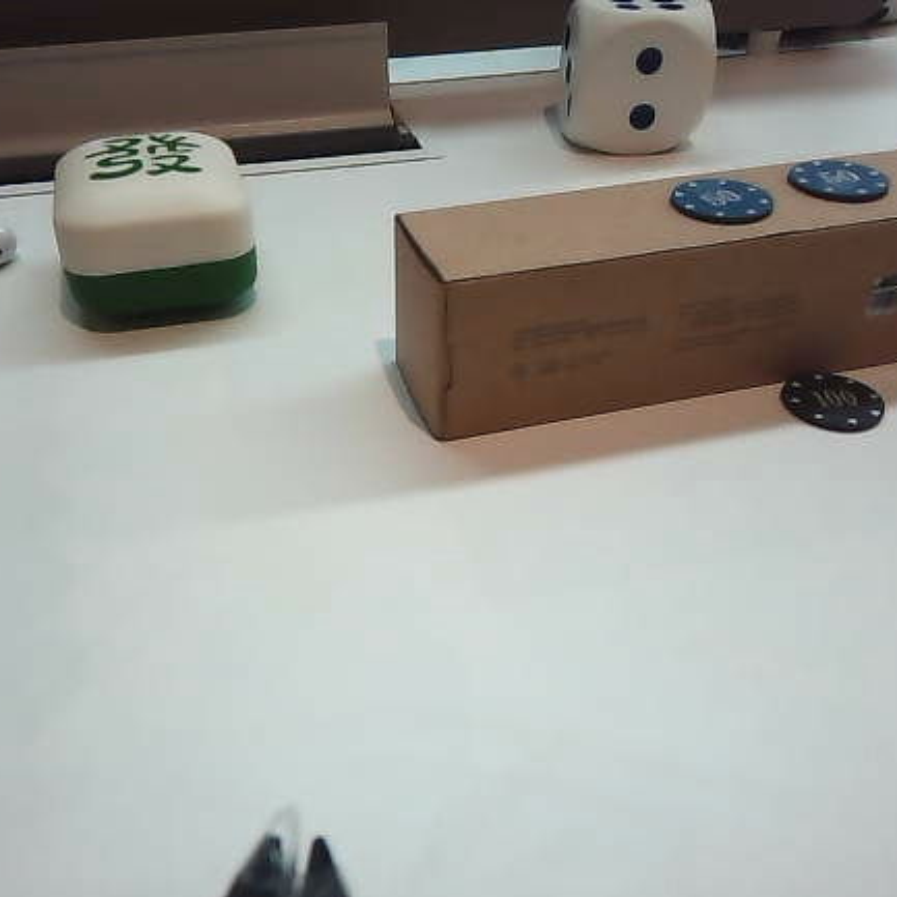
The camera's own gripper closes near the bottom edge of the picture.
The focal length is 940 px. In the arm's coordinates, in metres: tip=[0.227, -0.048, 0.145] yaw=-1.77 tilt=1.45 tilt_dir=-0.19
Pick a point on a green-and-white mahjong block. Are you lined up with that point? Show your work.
Green-and-white mahjong block: at (158, 226)
Spot straight below the gripper: below the image
Error right in the image ≈ -0.095 m
Error up in the image ≈ 0.345 m
Image right, in the arm's axes = (cos(yaw), sin(yaw)) = (cos(-1.77), sin(-1.77)) = (-0.198, -0.980)
Image up, in the arm's axes = (-sin(yaw), cos(yaw)) = (0.980, -0.198)
Move = error right × image right + error up × image up = -0.095 × (-0.198, -0.980) + 0.345 × (0.980, -0.198) = (0.357, 0.025) m
Target = tip + move = (0.227, -0.048) + (0.357, 0.025) = (0.584, -0.023) m
Distance to move = √(0.357² + 0.025²) = 0.358 m
Lined up (within 0.02 m)? 0.358 ≥ 0.02, so no
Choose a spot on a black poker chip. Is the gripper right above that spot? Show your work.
Black poker chip: at (833, 400)
Spot straight below the gripper: below the image
Error right in the image ≈ 0.181 m
Error up in the image ≈ 0.278 m
Image right, in the arm's axes = (cos(yaw), sin(yaw)) = (cos(-1.77), sin(-1.77)) = (-0.198, -0.980)
Image up, in the arm's axes = (-sin(yaw), cos(yaw)) = (0.980, -0.198)
Move = error right × image right + error up × image up = 0.181 × (-0.198, -0.980) + 0.278 × (0.980, -0.198) = (0.237, -0.232) m
Target = tip + move = (0.227, -0.048) + (0.237, -0.232) = (0.464, -0.280) m
Distance to move = √(0.237² + (-0.232)²) = 0.332 m
Lined up (within 0.02 m)? 0.332 ≥ 0.02, so no
